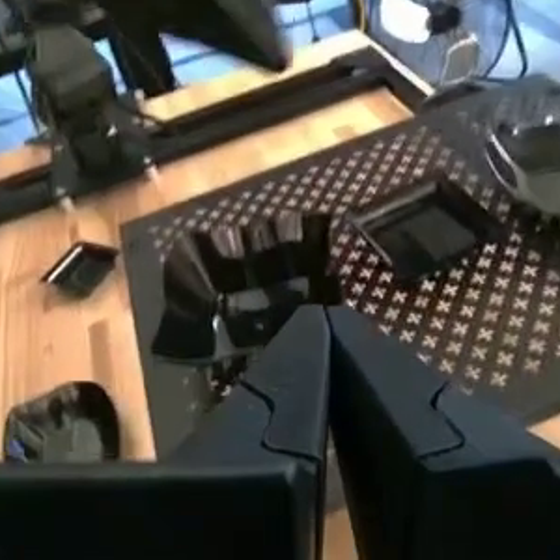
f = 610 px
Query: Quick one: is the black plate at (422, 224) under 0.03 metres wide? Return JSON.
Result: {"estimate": false}
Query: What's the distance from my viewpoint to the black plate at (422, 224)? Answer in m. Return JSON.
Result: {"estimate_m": 0.340}
